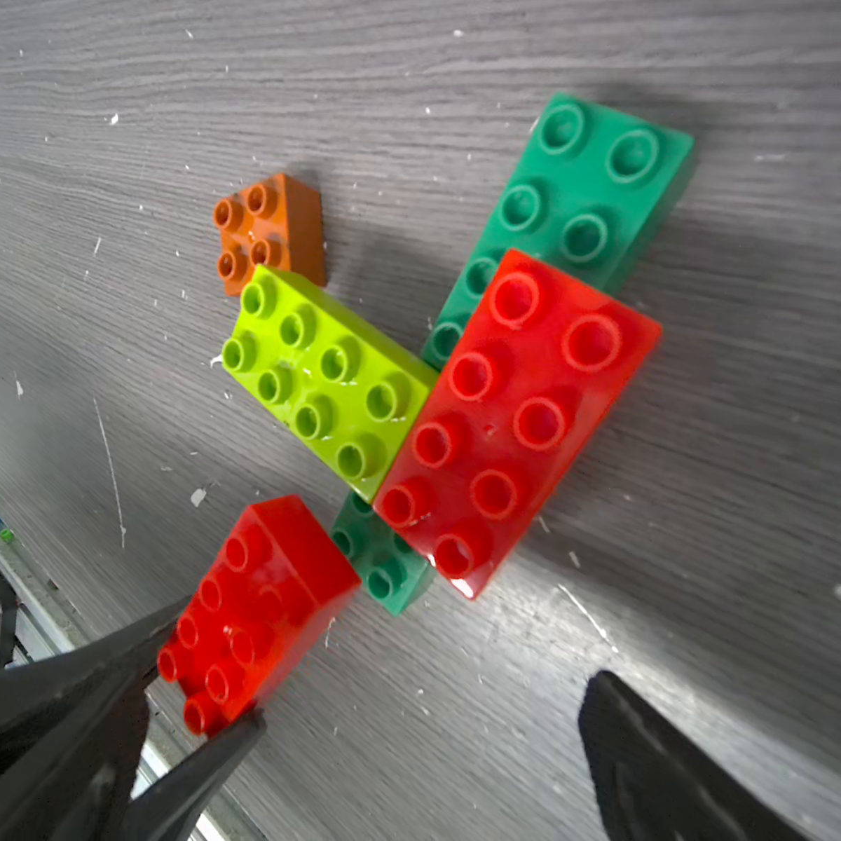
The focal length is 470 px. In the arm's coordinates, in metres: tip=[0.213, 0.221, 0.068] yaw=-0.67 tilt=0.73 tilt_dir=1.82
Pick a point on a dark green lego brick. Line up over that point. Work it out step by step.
Dark green lego brick: at (394, 570)
Where the gripper would land: (486, 596)
Error right in the image ≈ -0.016 m
Error up in the image ≈ 0.012 m
Image right, in the arm's axes = (cos(yaw), sin(yaw)) = (cos(-0.67), sin(-0.67)) = (0.784, -0.621)
Image up, in the arm's axes = (-sin(yaw), cos(yaw)) = (0.621, 0.784)
Move = error right * image right + error up * image up = -0.016 * (0.784, -0.621) + 0.012 * (0.621, 0.784) = (-0.005, 0.019) m
New position = tip + move = (0.213, 0.221) + (-0.005, 0.019) = (0.208, 0.240) m
Distance to move = sqrt((-0.005)^2 + 0.019^2) = 0.01965 m
Lined up before the move (within 0.02 m)? 0.01965 < 0.02, so yes
